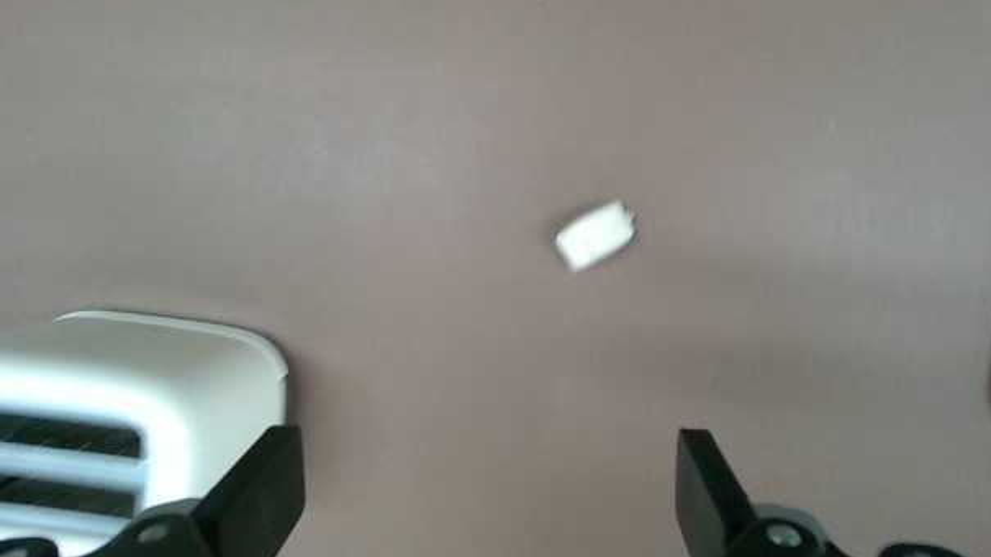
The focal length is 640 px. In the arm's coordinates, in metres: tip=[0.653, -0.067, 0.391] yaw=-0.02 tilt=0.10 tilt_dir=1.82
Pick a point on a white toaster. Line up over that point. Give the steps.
White toaster: pixel (131, 392)
Spot straight below the gripper: (531, 302)
Error right in the image ≈ -0.261 m
Error up in the image ≈ -0.040 m
Image right, in the arm's axes = (cos(yaw), sin(yaw)) = (cos(-0.02), sin(-0.02)) = (1.000, -0.020)
Image up, in the arm's axes = (-sin(yaw), cos(yaw)) = (0.020, 1.000)
Move = error right · image right + error up · image up = -0.261 · (1.000, -0.020) + (-0.040) · (0.020, 1.000) = (-0.262, -0.035) m
Goal = tip + move = (0.653, -0.067) + (-0.262, -0.035) = (0.391, -0.102) m
Length of the move = √((-0.262)² + (-0.035)²) = 0.264 m
Lined up before the move (within 0.02 m)? 0.264 ≥ 0.02, so no
